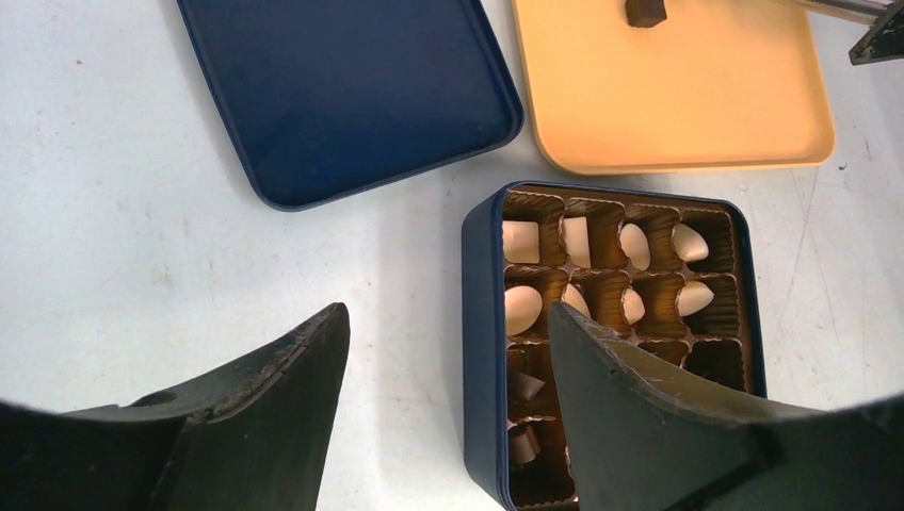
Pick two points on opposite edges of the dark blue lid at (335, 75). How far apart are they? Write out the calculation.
Physical size ≈ 19.2 cm
Endpoints: (219, 111), (489, 28)
Apparent size = √((489 − 219)² + (111 − 28)²) = 282 px
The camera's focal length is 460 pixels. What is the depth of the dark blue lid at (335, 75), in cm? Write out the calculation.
Depth = focal length × physical size ÷ apparent size = 460 × 19.2 ÷ 282 = 31.3 cm
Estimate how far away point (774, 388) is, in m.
0.368
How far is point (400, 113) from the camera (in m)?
0.302
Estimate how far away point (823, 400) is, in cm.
38.2
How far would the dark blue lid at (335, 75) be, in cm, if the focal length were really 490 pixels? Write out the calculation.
Depth = focal length × physical size ÷ apparent size = 490 × 19.2 ÷ 282 = 33.4 cm
